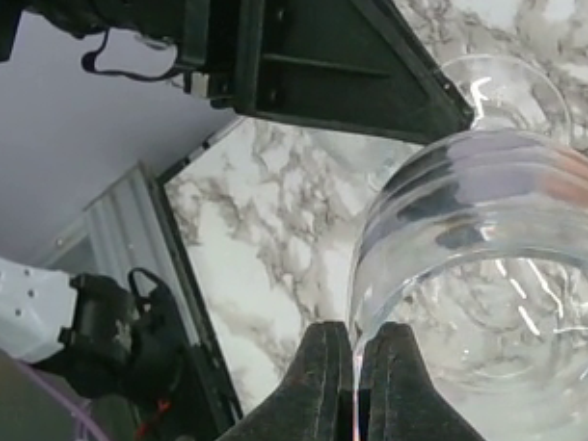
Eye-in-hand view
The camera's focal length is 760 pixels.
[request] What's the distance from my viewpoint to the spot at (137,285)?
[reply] ~32 inches
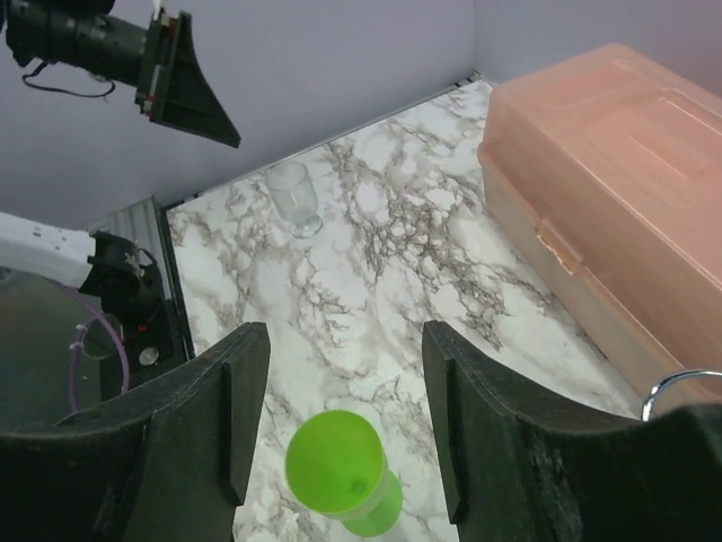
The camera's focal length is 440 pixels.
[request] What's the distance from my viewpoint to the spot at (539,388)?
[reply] ~3 inches
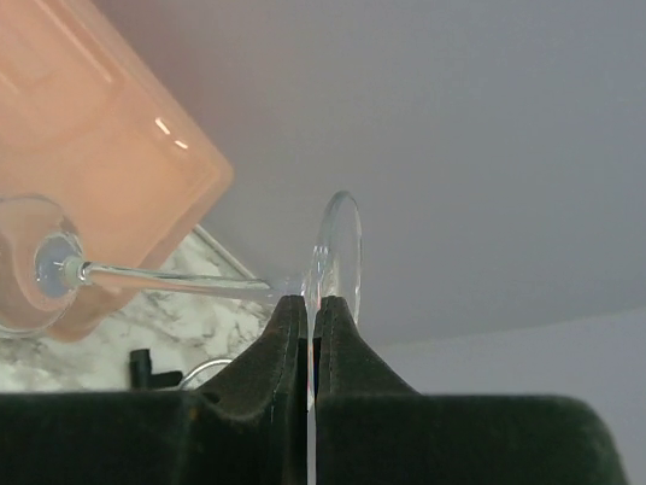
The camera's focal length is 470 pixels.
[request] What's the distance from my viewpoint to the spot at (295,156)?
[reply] ~21 inches
